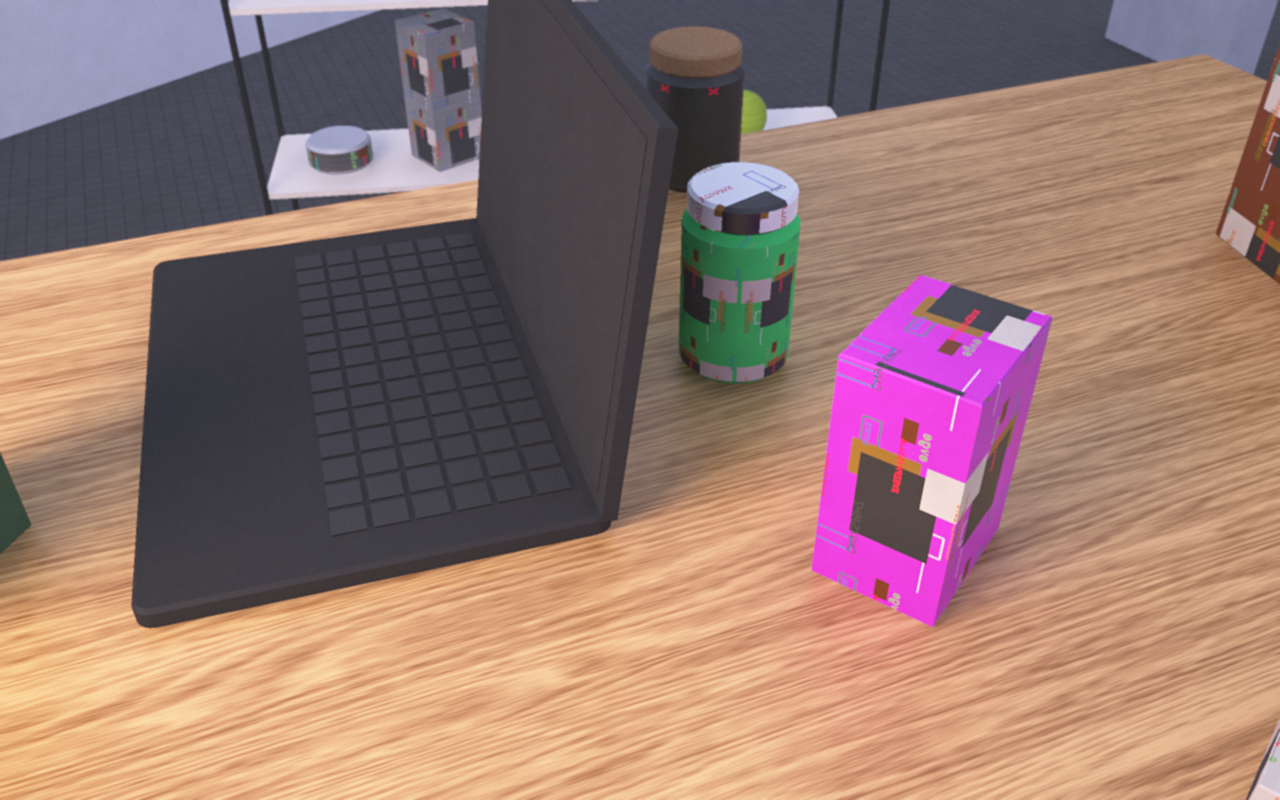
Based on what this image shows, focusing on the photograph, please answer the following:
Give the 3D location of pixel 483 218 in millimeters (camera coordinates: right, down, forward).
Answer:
(-101, -117, 735)

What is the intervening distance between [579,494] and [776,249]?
16.0cm

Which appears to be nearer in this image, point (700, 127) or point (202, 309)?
point (202, 309)

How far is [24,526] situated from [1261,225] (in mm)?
726

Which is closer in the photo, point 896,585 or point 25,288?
point 896,585

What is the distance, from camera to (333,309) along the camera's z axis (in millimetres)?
667

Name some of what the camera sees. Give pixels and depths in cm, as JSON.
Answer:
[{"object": "jar", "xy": [698, 96], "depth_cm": 76.5}]

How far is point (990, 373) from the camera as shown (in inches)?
16.98

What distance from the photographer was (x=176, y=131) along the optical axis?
9.153 ft

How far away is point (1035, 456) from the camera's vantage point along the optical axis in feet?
1.896

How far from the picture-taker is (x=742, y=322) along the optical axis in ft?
1.958

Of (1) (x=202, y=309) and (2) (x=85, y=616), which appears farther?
(1) (x=202, y=309)

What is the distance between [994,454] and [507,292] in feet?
1.063

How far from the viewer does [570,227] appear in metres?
0.539

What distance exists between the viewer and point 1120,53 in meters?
3.234

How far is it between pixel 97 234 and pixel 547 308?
2100mm

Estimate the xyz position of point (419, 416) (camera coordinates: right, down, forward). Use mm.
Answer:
(-113, 8, 583)

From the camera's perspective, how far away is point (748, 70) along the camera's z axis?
3.124 meters
